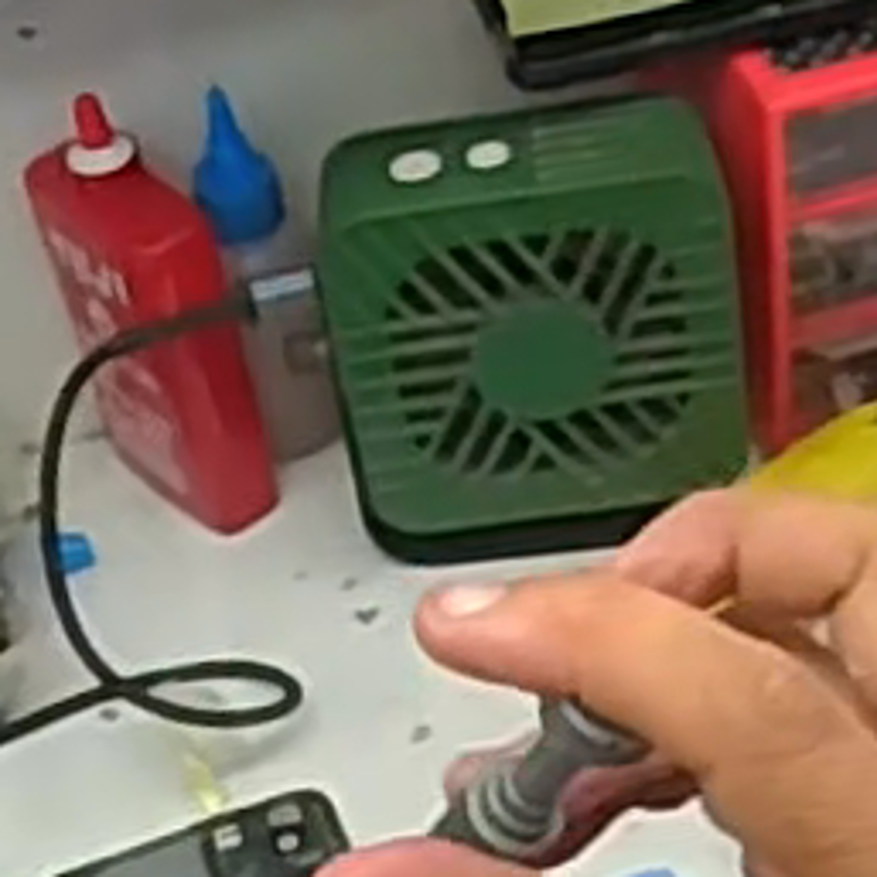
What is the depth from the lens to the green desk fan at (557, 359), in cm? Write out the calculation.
Edge pixels: (540, 105), (537, 557)
Real span across the line of sight ≈ 11.3 cm
Apparent span = √((540 - 537)² + (557 - 105)²) = 452 px
Focal length ≈ 2200 px
Depth = focal length · real span / apparent span = 2200 · 11.3 / 452 = 55.0 cm
